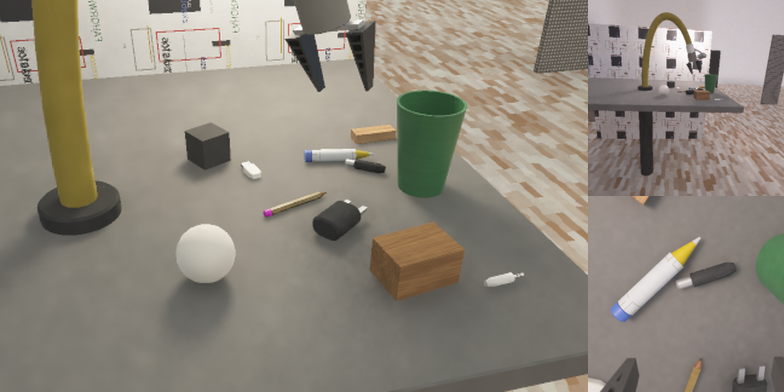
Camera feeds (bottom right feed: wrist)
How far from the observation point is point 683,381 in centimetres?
25.7

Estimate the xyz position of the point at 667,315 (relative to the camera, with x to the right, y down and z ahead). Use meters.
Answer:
(-0.016, 0.020, 0.230)

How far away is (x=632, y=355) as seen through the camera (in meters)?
0.237

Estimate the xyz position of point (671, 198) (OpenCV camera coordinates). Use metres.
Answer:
(-0.012, -0.075, 0.198)

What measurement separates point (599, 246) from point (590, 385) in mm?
124

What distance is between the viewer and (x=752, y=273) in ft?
0.758

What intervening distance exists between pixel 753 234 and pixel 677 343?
0.123 meters

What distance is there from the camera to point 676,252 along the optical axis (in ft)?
0.660

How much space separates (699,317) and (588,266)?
10.5 cm

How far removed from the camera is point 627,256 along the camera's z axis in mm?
207

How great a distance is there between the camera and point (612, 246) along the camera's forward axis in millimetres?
202

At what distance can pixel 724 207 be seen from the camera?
20.7 cm

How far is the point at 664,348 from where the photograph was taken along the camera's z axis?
24.1 cm

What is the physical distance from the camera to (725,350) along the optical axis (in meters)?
0.253

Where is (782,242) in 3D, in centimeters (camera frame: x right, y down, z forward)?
(7.8, -4.2, 19.6)
